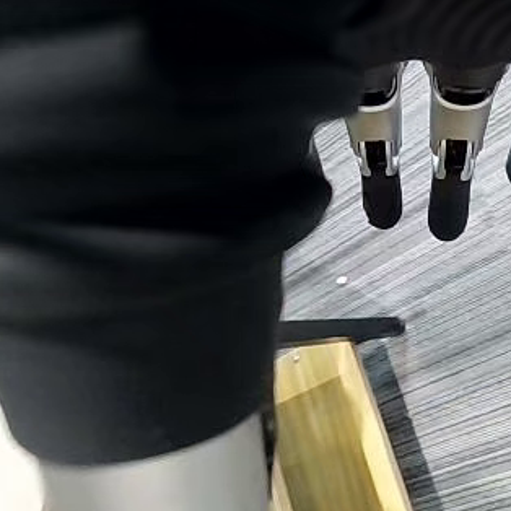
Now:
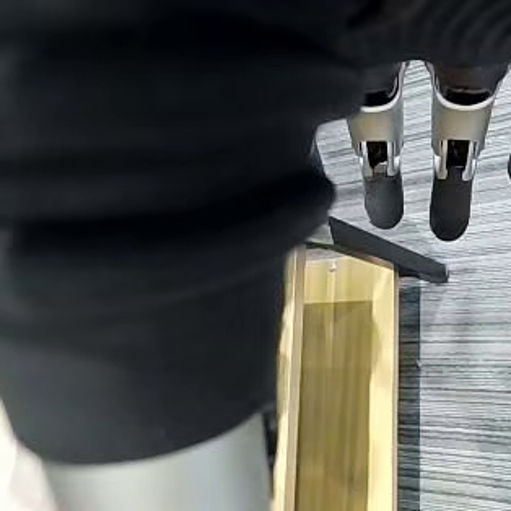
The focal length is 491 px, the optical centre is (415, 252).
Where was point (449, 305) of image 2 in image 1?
[415, 350]
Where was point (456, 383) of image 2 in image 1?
[447, 420]
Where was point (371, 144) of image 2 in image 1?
on the gripper
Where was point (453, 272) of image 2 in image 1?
[407, 320]
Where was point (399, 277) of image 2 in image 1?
[358, 345]
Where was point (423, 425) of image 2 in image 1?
[433, 471]
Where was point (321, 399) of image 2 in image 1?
[327, 485]
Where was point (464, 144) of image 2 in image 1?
on the gripper
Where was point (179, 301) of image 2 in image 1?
on the gripper
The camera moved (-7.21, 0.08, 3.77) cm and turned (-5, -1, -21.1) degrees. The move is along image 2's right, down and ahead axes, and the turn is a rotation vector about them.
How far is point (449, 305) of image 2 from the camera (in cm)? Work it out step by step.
In image 1: (415, 350)
Lens distortion: small
Corrected for the turn = (415, 350) rotated by (5, 1, 21.1) degrees = (396, 302)
Parallax in x = 396 - 449 = -53 px
Pixels from centre = 396 - 415 = -19 px
Depth = (focal length × move right - pixels from centre × move ahead) / parallax = (491 × (-7.21) - (-19) × 3.77) / (-53) = (-3540.11 - (-71.63)) / (-53) = -3468.48 / (-53) = 65.4 cm
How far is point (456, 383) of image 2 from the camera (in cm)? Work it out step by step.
In image 1: (447, 420)
Lens distortion: small
Corrected for the turn = (447, 420) rotated by (5, 1, 21.1) degrees = (401, 376)
Parallax in x = 401 - 456 = -55 px
Pixels from centre = 401 - 415 = -14 px
Depth = (focal length × move right - pixels from centre × move ahead) / parallax = (491 × (-7.21) - (-14) × 3.77) / (-55) = (-3540.11 - (-52.78)) / (-55) = -3487.33 / (-55) = 63.4 cm
